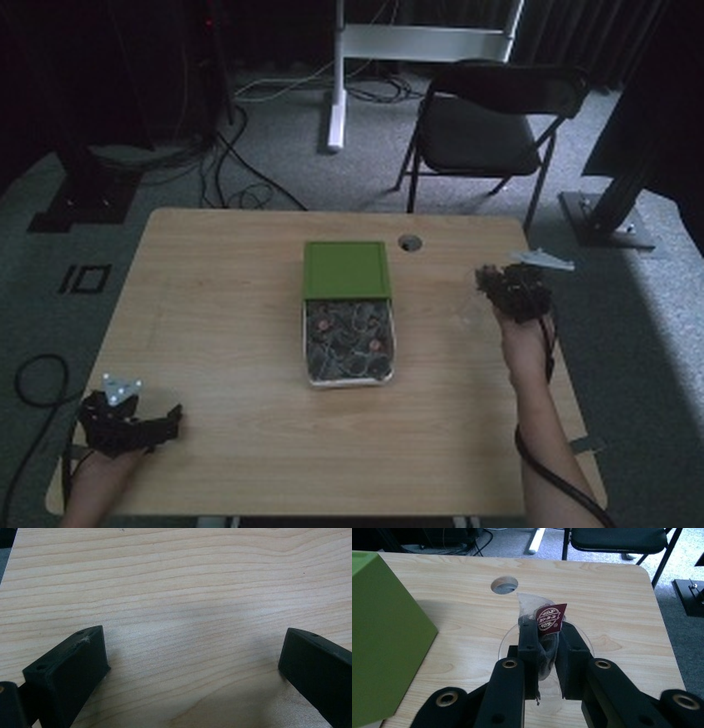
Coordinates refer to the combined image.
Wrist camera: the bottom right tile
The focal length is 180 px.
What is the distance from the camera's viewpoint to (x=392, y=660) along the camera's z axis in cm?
19.4

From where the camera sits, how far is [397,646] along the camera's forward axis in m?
0.199

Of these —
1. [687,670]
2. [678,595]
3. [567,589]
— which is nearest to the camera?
[567,589]

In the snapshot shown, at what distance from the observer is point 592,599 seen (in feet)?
0.953

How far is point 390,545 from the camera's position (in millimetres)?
1250

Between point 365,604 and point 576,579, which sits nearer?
point 365,604

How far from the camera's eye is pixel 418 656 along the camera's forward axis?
23.3 cm

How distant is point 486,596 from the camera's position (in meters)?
0.311

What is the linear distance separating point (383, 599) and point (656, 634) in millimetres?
328

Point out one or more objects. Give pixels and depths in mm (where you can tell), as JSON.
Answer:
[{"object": "tea bag", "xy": [543, 625], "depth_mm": 97}, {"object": "clear cup", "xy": [507, 644]}]

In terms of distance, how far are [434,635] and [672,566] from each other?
164.9cm

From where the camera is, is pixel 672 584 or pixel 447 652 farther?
pixel 672 584

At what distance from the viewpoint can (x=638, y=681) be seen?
0.679 ft

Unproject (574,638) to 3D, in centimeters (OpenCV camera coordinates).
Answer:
(2.3, 0.5, 8.7)

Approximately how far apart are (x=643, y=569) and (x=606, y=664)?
1.096 ft

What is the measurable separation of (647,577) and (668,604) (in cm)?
103.1

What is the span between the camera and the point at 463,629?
0.272 meters

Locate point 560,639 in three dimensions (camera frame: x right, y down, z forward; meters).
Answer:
(0.017, 0.006, 0.093)
